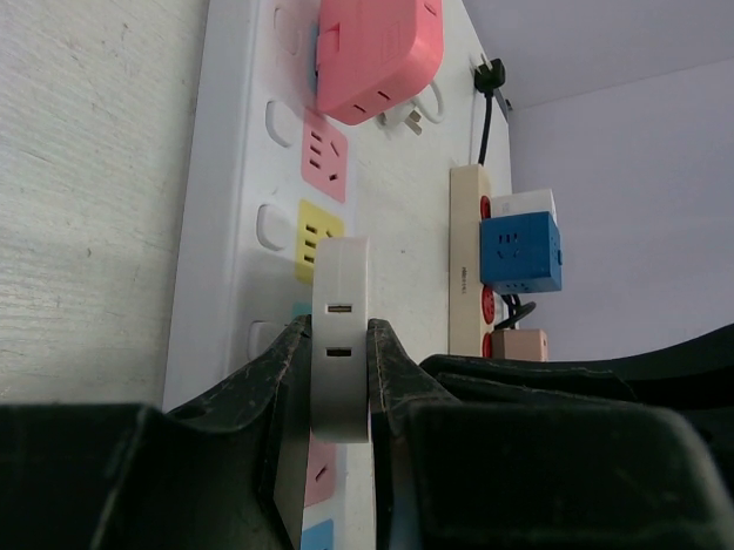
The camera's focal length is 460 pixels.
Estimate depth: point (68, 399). 12.9 cm
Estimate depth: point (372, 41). 17.2 cm
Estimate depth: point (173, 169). 16.7 cm
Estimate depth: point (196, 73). 18.1 cm
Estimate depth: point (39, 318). 12.4 cm
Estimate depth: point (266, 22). 17.2 cm
